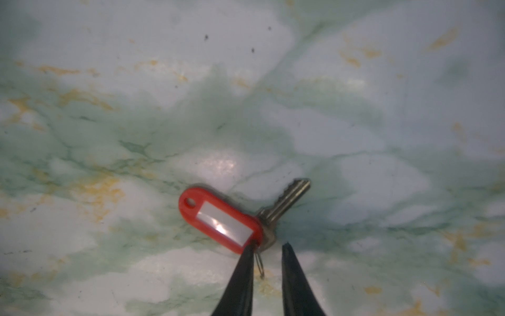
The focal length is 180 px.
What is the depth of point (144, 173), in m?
0.091
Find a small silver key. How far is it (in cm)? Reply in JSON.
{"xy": [269, 215], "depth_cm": 9.2}
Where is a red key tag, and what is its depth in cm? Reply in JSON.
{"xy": [234, 228], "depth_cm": 9.2}
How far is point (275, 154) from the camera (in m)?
0.080
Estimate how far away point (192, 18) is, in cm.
6.4
